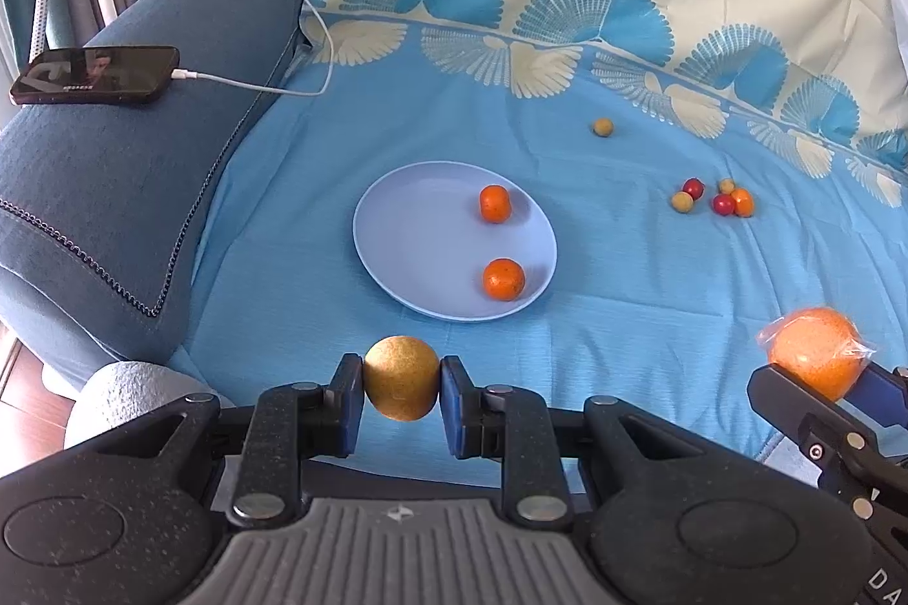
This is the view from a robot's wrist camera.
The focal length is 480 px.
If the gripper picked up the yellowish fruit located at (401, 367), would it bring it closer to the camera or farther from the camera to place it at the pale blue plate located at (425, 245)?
Farther.
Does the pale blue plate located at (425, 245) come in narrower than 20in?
Yes.
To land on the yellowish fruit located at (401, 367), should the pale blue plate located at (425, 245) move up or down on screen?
Down.
